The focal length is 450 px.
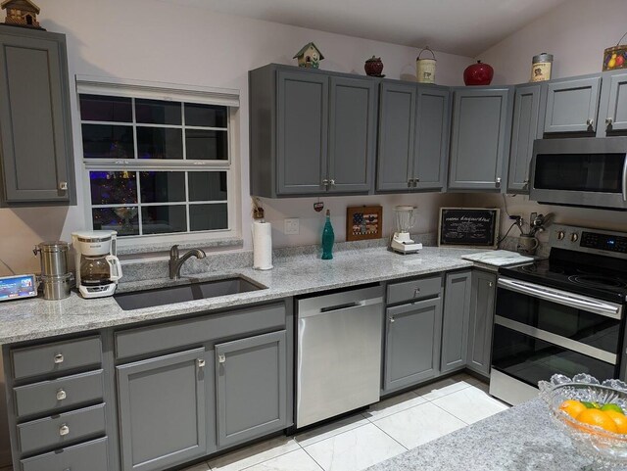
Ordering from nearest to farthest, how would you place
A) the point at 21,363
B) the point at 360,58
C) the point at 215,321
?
the point at 21,363
the point at 215,321
the point at 360,58

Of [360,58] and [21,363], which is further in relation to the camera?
[360,58]

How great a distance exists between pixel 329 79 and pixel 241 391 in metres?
1.92

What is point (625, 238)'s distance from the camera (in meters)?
2.93

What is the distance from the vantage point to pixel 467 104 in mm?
3396

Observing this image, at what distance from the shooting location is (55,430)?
1.96m

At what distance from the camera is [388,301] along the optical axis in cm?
292

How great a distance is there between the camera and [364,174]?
10.2ft

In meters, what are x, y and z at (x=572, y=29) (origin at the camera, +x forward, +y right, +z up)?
(3.22, 1.84, 1.46)

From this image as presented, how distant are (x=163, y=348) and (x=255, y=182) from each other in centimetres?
123

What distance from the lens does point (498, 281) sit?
311 cm

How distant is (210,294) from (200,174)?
779mm

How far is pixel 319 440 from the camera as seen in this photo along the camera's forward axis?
2.69m

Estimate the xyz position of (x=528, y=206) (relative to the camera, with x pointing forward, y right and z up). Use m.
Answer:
(3.60, 1.70, 0.23)

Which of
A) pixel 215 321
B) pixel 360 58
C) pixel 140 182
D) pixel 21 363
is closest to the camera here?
pixel 21 363

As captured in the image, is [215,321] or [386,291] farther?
[386,291]

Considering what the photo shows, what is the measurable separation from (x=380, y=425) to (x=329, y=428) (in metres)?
0.33

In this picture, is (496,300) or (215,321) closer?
(215,321)

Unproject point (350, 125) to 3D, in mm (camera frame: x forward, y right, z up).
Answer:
(2973, 241, 719)

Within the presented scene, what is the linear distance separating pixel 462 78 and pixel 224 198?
230 centimetres

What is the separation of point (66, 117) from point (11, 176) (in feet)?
1.18

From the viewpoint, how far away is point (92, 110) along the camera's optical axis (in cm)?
255

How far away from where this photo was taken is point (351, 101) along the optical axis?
2.95 m
